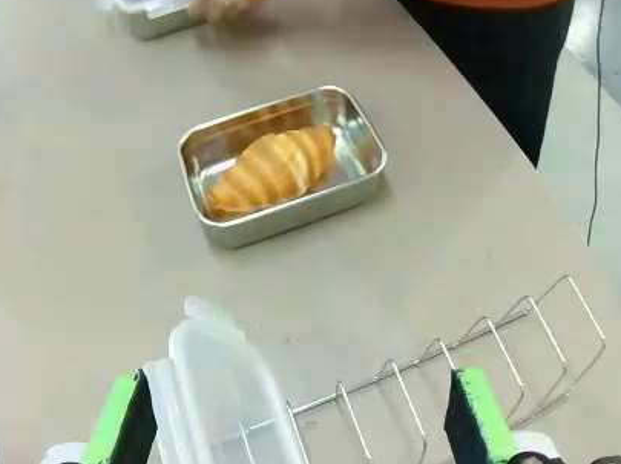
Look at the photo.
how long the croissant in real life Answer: ~128 millimeters.
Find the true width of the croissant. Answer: ~63 millimeters.
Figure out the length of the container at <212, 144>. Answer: ~195 millimeters.
